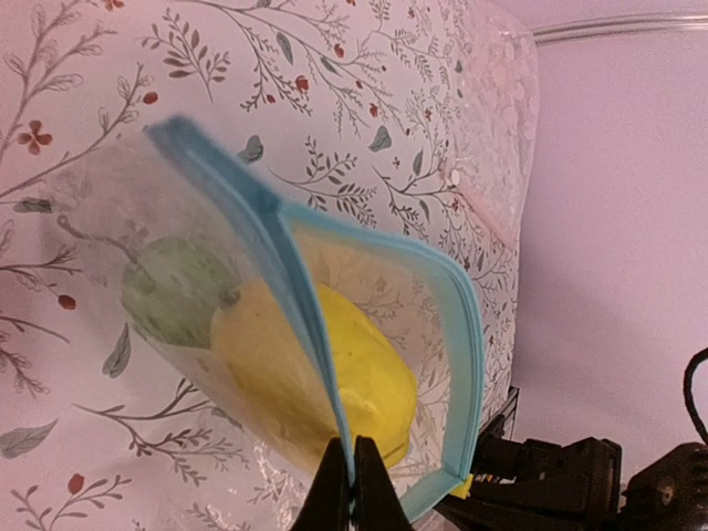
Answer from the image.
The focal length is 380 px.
> Out of the spot at pixel (654, 320) and the spot at pixel (163, 315), which is closer in?
the spot at pixel (163, 315)
> In three-dimensional space, how far apart are the spot at pixel (163, 315) and the spot at pixel (155, 194)?
5.6 centimetres
> How much larger is the depth of the spot at pixel (603, 91) than that of the spot at pixel (155, 194)?
41.6 centimetres
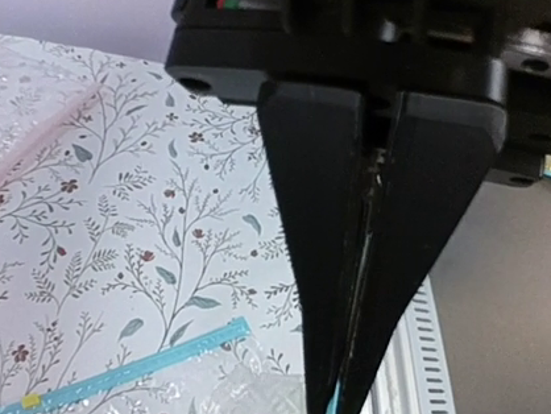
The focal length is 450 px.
> Out of the spot at pixel (66, 19) and the spot at pixel (23, 145), which is closer in?
the spot at pixel (23, 145)
> In three-dimensional space, how far apart are the spot at pixel (364, 52) and the spot at pixel (66, 19)?
69.6 centimetres
> How much larger is the depth of the spot at pixel (146, 278) than that of the spot at pixel (364, 52)?
30.0 centimetres
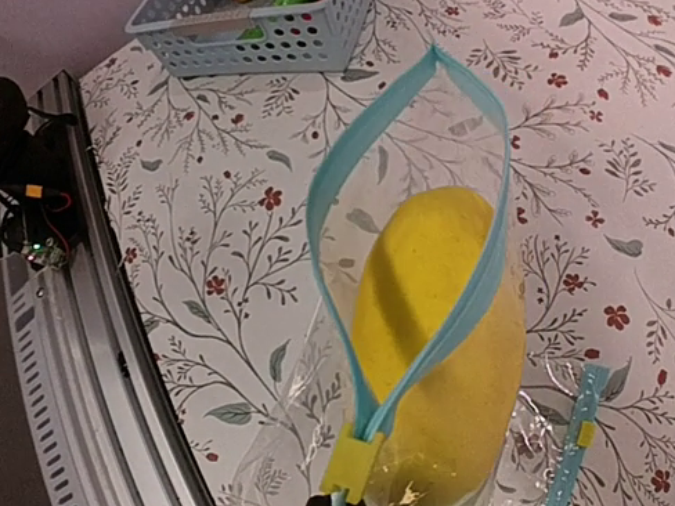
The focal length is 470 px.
> Out of the spot at pixel (25, 397) and the spot at pixel (425, 450), which is closer in?
the spot at pixel (425, 450)
> In three-dimensional space, how far apart are the spot at pixel (425, 450) and the spot at pixel (25, 397)?
37.6 centimetres
> How much larger is the depth of the spot at pixel (269, 68) than that of the spot at pixel (585, 154)?
10.2 centimetres
